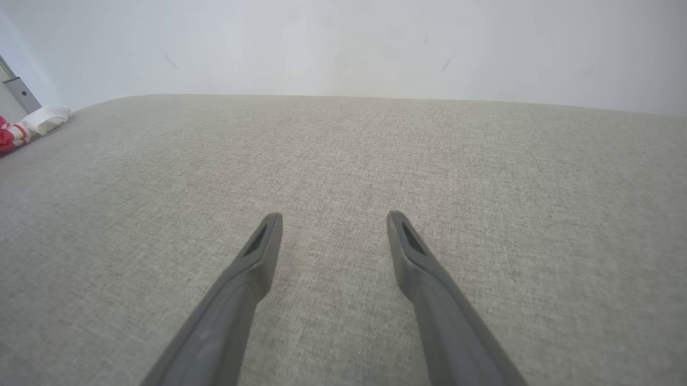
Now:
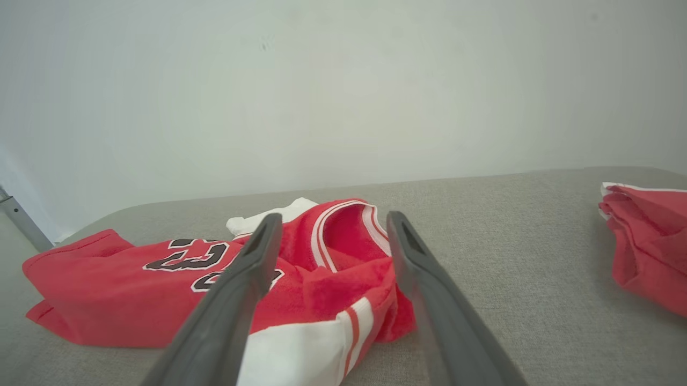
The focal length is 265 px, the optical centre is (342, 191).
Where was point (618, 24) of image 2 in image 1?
out of view
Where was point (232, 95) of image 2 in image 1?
out of view
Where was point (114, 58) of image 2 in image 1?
out of view
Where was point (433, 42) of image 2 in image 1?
out of view
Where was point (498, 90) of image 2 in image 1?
out of view
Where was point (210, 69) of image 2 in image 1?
out of view
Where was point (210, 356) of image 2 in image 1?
on the gripper
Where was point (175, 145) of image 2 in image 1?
[190, 30]
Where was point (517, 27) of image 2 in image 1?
out of view
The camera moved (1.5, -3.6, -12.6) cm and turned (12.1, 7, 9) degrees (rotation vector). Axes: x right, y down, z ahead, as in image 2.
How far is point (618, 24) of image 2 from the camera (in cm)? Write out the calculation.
Same point in image 1: out of view, so can't triangulate
Estimated depth ~ 34.1 cm
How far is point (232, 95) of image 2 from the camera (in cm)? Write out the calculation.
Same point in image 1: out of view, so can't triangulate
Estimated depth ~ 54.3 cm
